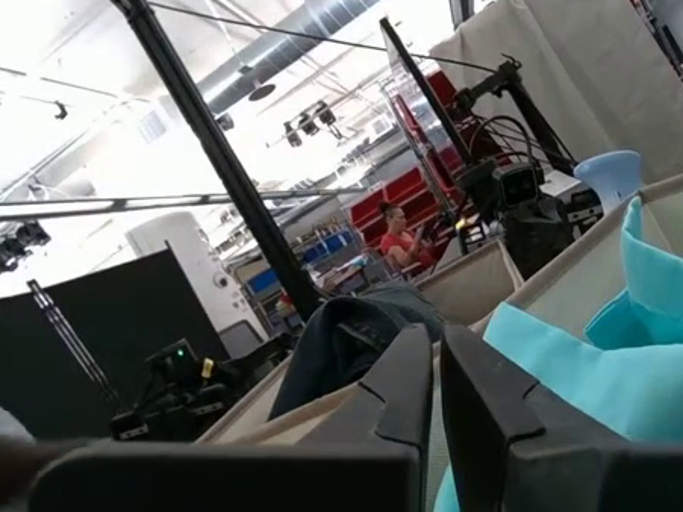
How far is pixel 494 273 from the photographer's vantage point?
55.9 cm

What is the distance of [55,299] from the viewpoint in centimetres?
260.5

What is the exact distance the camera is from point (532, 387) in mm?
71

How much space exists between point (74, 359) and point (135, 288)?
0.601m

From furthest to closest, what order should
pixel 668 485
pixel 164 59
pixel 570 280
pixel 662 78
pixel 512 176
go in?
1. pixel 662 78
2. pixel 164 59
3. pixel 512 176
4. pixel 570 280
5. pixel 668 485

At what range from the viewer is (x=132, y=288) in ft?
9.826

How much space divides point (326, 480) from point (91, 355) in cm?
287.5

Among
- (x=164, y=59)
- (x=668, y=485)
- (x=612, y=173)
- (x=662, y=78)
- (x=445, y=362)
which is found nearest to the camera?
(x=668, y=485)

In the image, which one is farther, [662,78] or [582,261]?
[662,78]

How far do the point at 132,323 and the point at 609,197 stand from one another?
2866 mm

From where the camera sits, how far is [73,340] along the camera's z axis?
2551 mm

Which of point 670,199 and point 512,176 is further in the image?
point 512,176

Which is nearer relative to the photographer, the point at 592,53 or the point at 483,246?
the point at 483,246

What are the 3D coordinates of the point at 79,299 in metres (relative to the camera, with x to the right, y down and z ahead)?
(-1.377, 0.230, 2.704)

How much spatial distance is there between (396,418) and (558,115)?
7.722ft

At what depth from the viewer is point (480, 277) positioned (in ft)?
1.855

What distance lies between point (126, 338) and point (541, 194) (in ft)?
8.825

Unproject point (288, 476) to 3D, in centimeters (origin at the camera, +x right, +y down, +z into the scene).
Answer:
(-0.4, 1.6, 3.5)

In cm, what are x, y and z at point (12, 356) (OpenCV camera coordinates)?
(-147.8, 45.7, 232.6)

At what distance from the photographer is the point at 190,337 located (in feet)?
10.273

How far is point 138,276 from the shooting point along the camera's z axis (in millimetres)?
3086

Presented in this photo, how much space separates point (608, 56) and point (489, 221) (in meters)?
1.955

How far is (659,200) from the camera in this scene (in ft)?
1.025
